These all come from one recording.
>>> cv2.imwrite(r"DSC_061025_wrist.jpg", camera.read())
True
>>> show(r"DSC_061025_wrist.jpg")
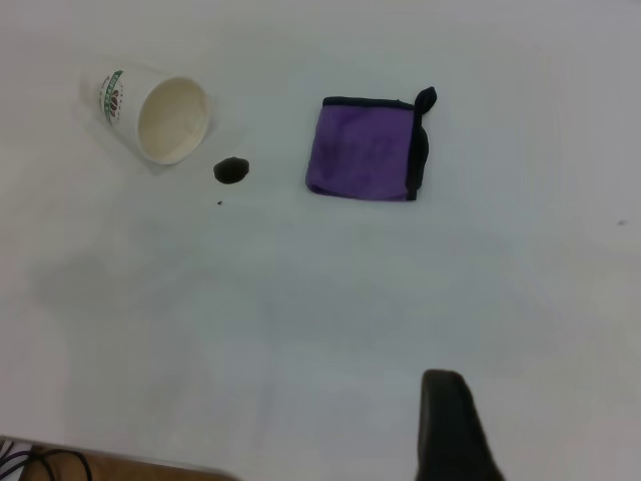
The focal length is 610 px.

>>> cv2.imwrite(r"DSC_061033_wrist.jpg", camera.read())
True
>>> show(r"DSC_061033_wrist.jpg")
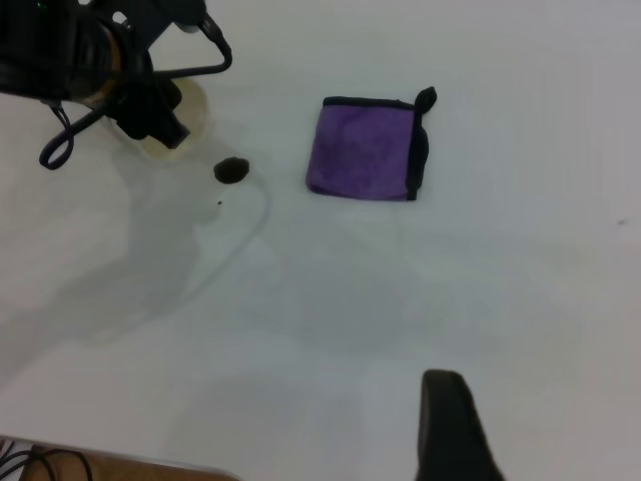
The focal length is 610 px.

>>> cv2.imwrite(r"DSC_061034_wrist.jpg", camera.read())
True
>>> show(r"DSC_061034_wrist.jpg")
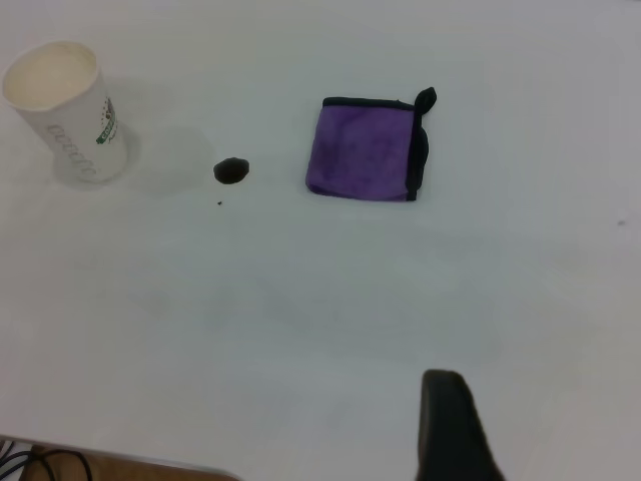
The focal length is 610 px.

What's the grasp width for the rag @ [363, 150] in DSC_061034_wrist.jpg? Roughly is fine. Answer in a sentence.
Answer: I'd say 4 inches.
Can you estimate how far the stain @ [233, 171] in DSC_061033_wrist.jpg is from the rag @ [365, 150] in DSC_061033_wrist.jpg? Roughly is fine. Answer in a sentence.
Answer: I get 5 inches.
